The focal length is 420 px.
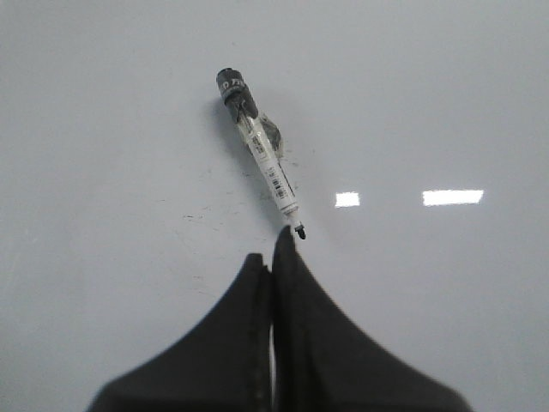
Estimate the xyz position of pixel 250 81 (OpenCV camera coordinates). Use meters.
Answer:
(-0.020, -0.085, 0.340)

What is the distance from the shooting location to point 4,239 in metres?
0.337

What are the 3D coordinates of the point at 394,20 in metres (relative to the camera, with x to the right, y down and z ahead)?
(0.095, -0.133, 0.338)

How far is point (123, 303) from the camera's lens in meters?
0.323

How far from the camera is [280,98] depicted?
336 millimetres

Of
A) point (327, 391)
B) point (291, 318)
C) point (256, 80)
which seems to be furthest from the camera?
point (256, 80)

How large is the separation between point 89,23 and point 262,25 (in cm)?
14.6

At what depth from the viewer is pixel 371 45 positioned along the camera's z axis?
336 millimetres

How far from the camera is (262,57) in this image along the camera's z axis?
341 mm

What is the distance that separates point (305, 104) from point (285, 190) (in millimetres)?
77

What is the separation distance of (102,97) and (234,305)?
30.5 centimetres

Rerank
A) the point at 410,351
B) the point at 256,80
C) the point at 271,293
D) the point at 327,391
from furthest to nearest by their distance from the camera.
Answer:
the point at 256,80 > the point at 410,351 > the point at 271,293 > the point at 327,391

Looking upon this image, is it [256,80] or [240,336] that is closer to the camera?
[240,336]

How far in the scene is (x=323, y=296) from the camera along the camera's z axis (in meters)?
0.095

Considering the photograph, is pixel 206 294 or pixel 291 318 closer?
pixel 291 318

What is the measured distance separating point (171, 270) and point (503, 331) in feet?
0.813

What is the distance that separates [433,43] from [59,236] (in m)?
0.332

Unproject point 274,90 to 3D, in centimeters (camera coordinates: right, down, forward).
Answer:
(0.0, -7.7, 33.7)

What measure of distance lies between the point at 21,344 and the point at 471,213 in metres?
0.356

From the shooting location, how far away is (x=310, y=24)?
1.120 feet

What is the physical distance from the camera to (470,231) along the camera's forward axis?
0.315 meters

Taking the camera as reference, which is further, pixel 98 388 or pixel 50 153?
pixel 50 153

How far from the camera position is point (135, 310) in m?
0.322
